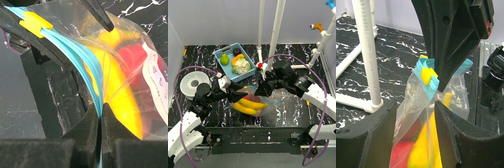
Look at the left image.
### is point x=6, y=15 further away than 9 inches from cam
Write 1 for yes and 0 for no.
0

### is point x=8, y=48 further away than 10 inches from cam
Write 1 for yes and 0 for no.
1

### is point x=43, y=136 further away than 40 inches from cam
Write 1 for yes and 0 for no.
0

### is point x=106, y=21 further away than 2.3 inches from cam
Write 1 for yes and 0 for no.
1

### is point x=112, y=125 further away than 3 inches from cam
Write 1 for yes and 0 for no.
1

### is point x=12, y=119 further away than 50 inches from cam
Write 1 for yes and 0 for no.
0

